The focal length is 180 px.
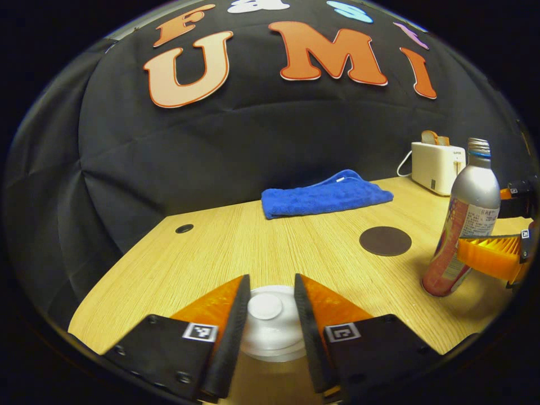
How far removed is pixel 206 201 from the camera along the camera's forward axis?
576 mm

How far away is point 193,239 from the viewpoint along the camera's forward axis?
1.315ft

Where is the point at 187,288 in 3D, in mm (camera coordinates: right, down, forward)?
(-131, 153, 231)

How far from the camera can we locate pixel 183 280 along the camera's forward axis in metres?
0.252

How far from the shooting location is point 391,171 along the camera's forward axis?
0.551 m

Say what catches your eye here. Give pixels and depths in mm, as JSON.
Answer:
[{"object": "round white teacup lid", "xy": [268, 315], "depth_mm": 101}]

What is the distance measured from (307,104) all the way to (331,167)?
236 millimetres

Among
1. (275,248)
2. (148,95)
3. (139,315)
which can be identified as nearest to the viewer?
(139,315)

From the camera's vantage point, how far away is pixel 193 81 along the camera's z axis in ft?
1.255

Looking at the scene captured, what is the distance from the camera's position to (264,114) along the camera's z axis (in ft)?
1.497

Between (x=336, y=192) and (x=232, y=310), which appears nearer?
(x=232, y=310)

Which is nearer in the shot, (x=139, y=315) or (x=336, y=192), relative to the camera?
(x=139, y=315)

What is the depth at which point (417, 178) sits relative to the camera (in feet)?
1.514

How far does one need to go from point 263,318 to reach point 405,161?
708 mm

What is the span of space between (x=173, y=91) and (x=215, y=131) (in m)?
0.219

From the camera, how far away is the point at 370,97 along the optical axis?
0.411m

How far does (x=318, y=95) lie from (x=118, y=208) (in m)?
0.793

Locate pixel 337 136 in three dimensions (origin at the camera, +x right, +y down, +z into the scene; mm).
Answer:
(208, -232, 494)
